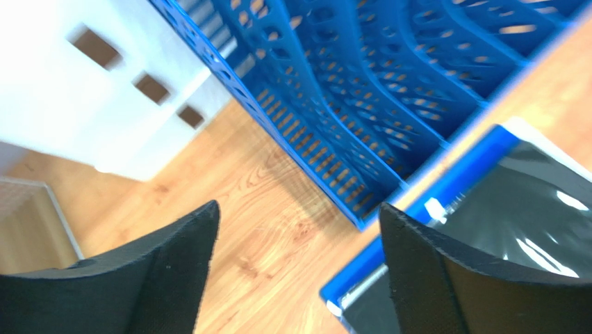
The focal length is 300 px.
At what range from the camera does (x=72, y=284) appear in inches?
2.08

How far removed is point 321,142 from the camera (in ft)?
1.36

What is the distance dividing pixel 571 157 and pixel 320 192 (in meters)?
0.30

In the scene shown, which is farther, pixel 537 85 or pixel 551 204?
pixel 537 85

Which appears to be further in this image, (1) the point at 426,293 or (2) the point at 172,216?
(2) the point at 172,216

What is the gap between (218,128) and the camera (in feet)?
1.50

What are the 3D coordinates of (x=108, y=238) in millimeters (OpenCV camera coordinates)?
(-295, 104, 454)

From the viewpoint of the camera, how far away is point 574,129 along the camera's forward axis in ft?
1.18

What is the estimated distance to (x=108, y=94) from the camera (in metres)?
0.32

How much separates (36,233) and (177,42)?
39.4 cm

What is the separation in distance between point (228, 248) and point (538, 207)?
38.6 centimetres

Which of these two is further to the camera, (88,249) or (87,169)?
(87,169)

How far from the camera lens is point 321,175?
0.41 metres

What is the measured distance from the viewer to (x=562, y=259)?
1.070 feet

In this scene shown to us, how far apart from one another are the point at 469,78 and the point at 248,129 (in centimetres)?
29.1

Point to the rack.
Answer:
(362, 91)

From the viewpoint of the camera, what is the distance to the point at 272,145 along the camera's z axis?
434mm

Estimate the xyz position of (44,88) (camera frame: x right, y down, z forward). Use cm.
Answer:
(-23.5, -7.5, 27.2)
